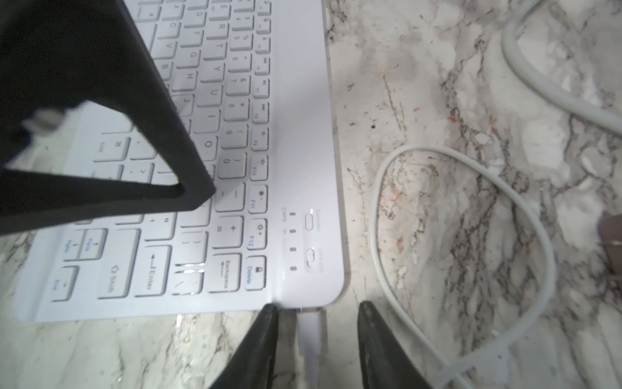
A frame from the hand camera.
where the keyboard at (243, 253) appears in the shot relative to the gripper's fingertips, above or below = above
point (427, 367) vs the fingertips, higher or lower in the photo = lower
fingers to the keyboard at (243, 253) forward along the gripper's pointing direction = 0.02 m
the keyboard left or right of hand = left
